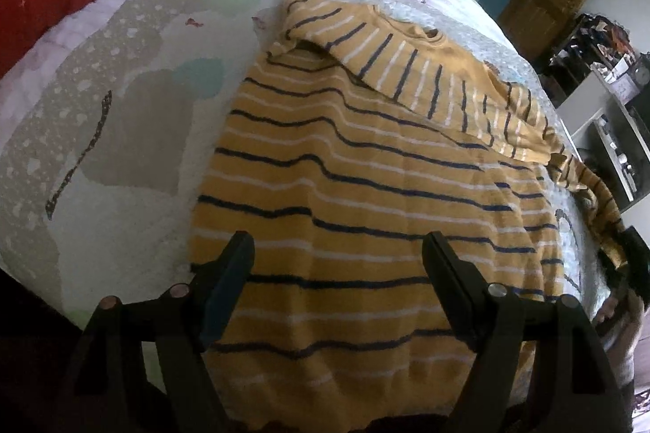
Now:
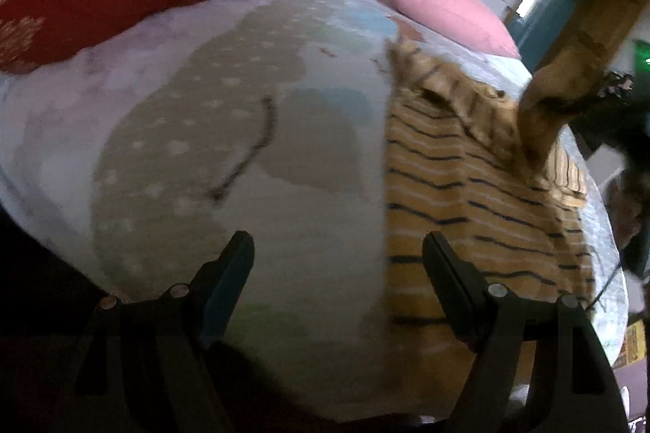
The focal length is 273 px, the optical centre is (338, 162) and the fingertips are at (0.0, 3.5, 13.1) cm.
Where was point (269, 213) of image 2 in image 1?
[83, 220]
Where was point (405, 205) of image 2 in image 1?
[214, 196]
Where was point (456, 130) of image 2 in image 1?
[333, 82]
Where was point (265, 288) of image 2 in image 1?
[81, 295]
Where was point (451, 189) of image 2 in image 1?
[297, 165]
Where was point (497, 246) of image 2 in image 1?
[377, 238]
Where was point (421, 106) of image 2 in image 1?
[296, 60]
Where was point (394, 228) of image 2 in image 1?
[194, 228]
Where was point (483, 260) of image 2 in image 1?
[342, 264]
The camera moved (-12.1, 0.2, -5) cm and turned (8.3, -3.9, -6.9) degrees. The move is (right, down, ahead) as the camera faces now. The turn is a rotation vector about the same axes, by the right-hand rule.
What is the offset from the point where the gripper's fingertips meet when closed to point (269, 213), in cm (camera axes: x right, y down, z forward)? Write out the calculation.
Match in image 1: (83, 220)
Lens distortion: too large to triangulate
Depth by eye ~ 17.6 cm
Right of the camera ~ -4.6 cm
Down from the camera ~ 3.4 cm
Offset = (right, down, depth) - fingertips = (-4.6, 3.4, 17.6) - (0.0, 3.5, 13.1) = (-4.6, -0.1, 4.5) cm
If I closed now, would that point be between the fingertips? no
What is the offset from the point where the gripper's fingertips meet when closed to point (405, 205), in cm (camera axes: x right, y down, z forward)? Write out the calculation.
Match in image 1: (214, 196)
Lens distortion: small
Corrected for the turn = (214, 196) rotated by (-8.3, 3.9, 6.9) degrees = (228, 221)
Disparity in x = 228 - 405 = -177 px
Pixels from centre = 228 - 338 = -110 px
Depth = (focal length * move right - pixels from centre * move ahead) / disparity = (273 * (-12.1) - (-110) * (-5)) / (-177) = (-3303.3 - 550) / (-177) = -3853.3 / (-177) = 21.8 cm
Right of the camera ~ 5.5 cm
Down from the camera ~ 3.5 cm
Offset = (right, down, depth) - fingertips = (5.5, 3.5, 21.8) - (0.0, 3.5, 13.1) = (5.5, 0.0, 8.7) cm
If I closed now, would that point be between the fingertips? no
